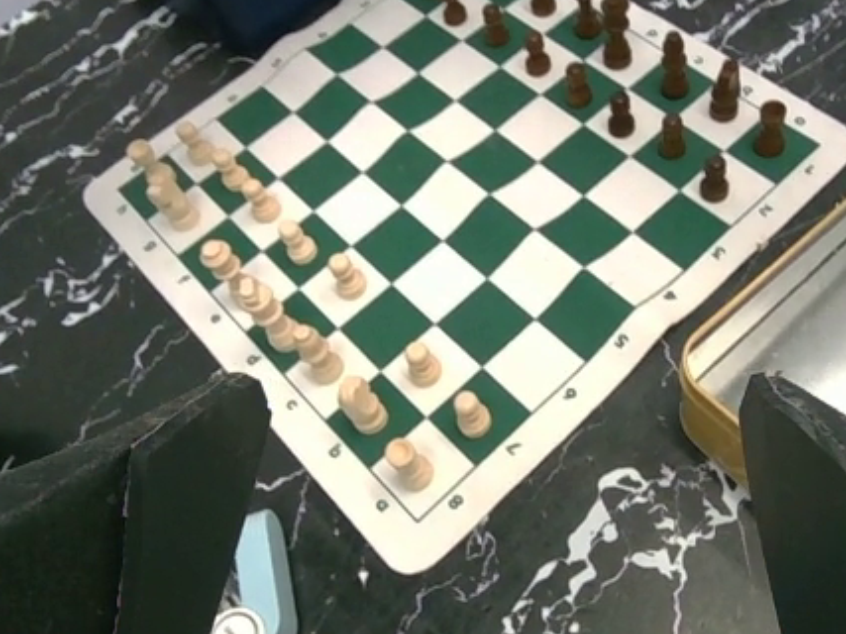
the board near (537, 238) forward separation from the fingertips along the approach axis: 0.24 meters
